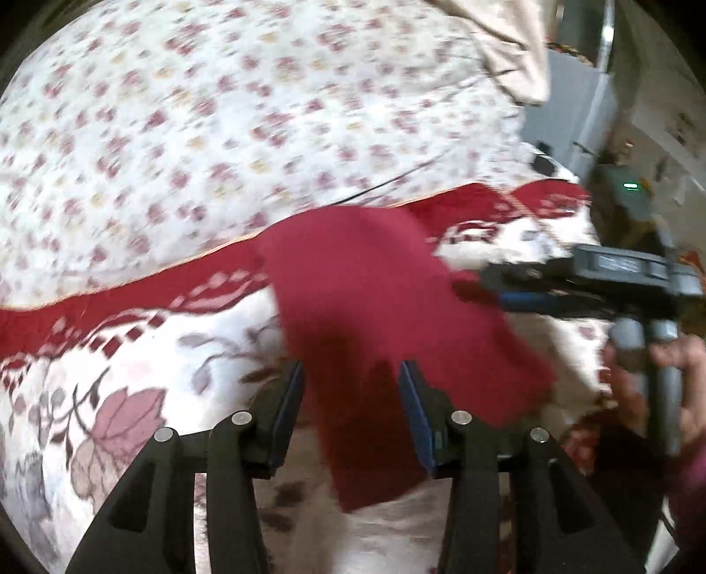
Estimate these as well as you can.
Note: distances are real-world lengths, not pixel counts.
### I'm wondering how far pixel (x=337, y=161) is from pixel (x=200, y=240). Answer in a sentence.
Taking depth into account, pixel (x=200, y=240) and pixel (x=337, y=161) are 239 mm apart.

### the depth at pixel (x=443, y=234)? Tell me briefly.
From the lens, pixel (x=443, y=234) is about 415 mm away.

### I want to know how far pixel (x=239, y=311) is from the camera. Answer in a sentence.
The distance between the camera and pixel (x=239, y=311) comes out to 262 mm.

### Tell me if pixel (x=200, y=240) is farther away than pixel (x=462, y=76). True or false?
False.

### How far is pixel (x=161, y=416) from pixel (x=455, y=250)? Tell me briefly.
The distance from pixel (x=161, y=416) to pixel (x=455, y=250) is 412 mm.

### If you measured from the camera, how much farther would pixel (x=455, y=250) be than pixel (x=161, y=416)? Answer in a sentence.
The depth offset of pixel (x=455, y=250) relative to pixel (x=161, y=416) is 221 mm.

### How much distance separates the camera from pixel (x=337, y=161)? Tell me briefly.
The depth of pixel (x=337, y=161) is 388 mm.

